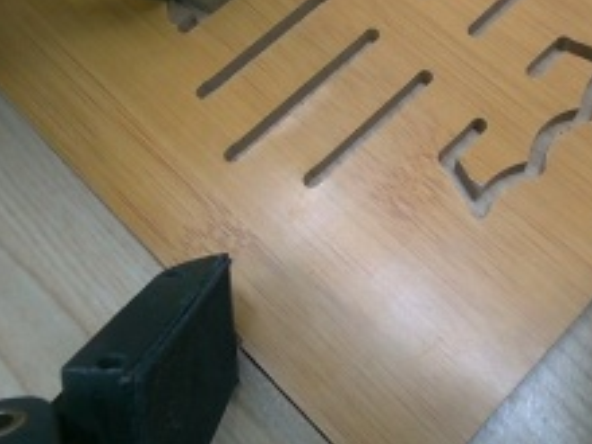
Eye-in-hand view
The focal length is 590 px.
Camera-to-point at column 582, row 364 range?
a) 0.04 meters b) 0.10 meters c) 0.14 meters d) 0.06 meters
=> b
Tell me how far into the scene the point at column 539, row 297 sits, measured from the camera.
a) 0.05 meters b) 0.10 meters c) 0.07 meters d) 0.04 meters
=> b
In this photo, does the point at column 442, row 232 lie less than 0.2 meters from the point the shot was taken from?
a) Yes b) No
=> a
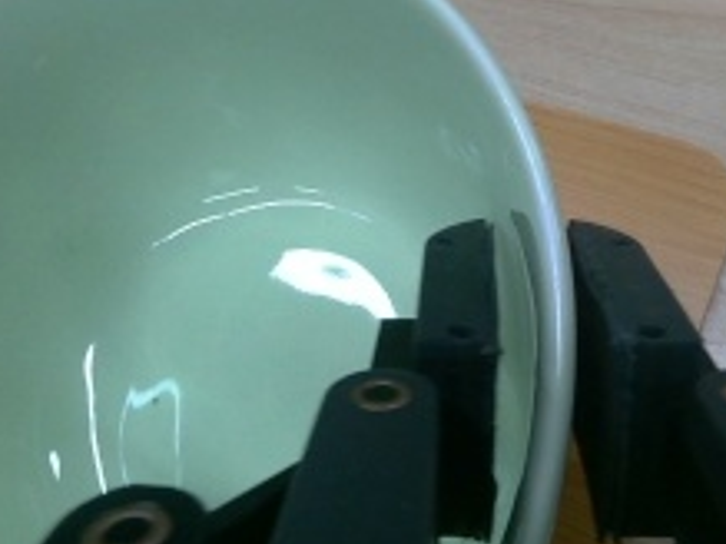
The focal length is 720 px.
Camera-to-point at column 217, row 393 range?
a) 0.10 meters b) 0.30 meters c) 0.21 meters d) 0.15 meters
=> d
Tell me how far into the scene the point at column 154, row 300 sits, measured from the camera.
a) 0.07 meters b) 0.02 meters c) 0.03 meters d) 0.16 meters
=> d
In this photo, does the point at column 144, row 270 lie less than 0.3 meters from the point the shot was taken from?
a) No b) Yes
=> b
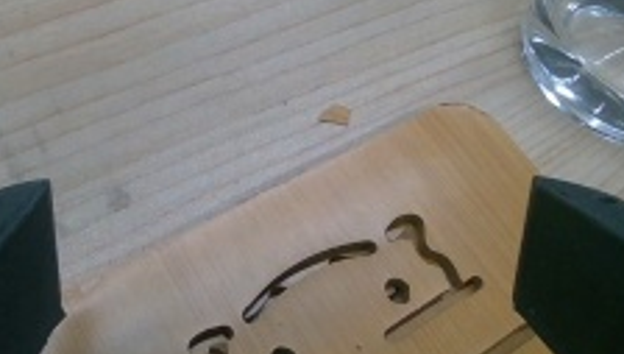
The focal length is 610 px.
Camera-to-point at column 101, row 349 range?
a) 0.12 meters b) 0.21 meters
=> a
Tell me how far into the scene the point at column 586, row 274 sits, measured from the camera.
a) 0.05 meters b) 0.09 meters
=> b
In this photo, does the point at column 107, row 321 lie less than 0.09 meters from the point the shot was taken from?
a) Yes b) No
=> b
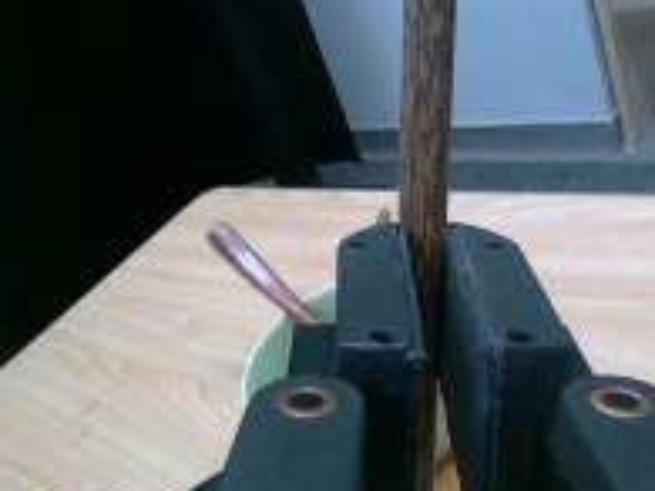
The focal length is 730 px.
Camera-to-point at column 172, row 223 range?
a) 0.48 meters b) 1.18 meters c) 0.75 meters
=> c
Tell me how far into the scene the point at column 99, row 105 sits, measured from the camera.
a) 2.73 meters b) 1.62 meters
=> b
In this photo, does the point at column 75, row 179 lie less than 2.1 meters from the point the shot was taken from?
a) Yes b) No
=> a
